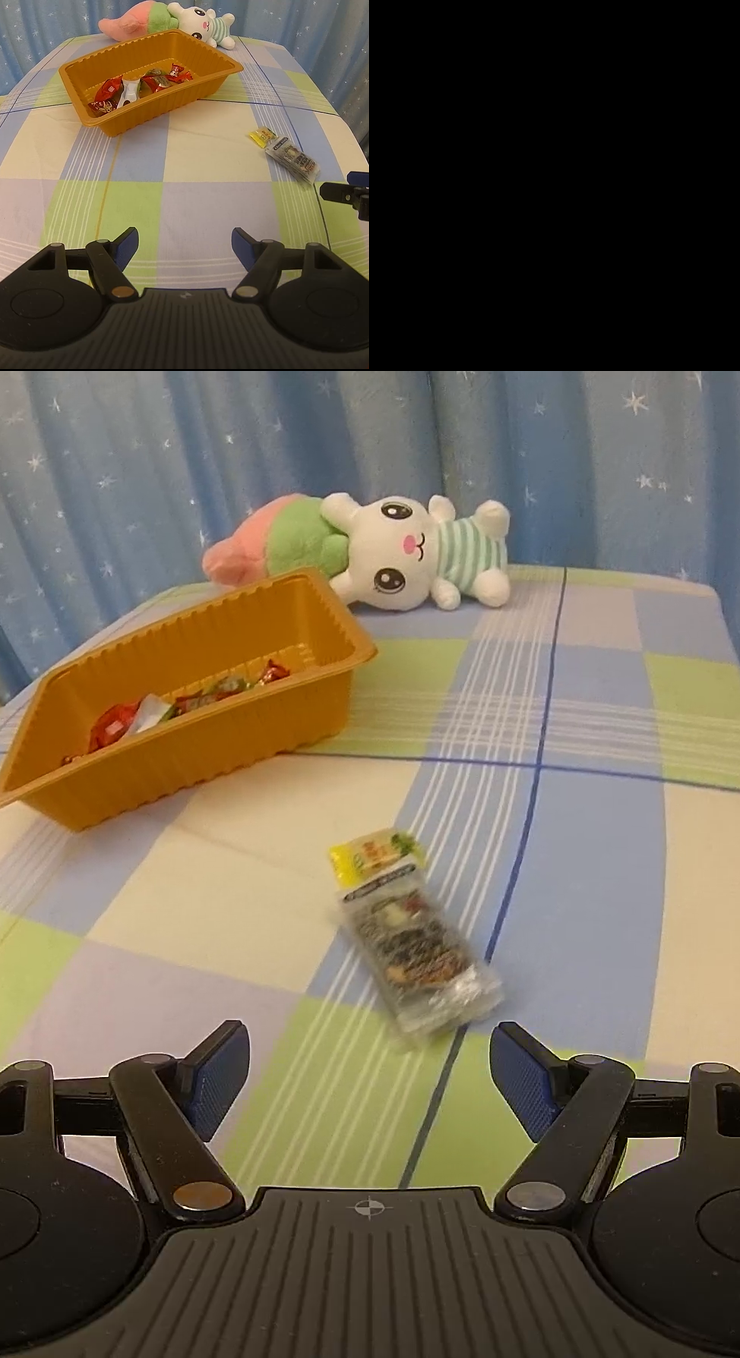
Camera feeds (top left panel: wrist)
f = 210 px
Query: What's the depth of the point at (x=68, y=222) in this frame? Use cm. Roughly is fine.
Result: ~23 cm
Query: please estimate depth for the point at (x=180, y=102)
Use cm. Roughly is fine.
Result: ~33 cm
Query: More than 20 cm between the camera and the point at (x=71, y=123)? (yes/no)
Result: yes
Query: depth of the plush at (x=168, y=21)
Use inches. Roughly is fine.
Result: ~16 in
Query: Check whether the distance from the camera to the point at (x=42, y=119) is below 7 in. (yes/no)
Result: no
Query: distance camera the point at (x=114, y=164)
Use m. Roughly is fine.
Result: ~0.28 m
